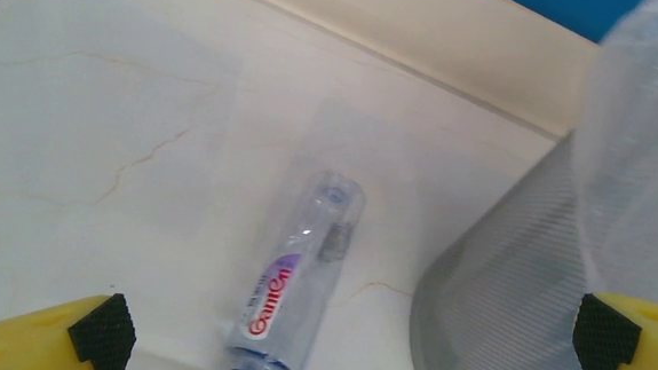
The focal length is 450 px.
Q: Is the bottle located at (271, 338) in the direction the gripper goes when it moves right in the camera image? Return JSON.
A: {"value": "no"}
Q: To tap the bottle located at (271, 338) on the edge farthest from the gripper, which edge should the gripper aim for, right or left as seen by the camera? Return JSON.
A: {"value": "left"}
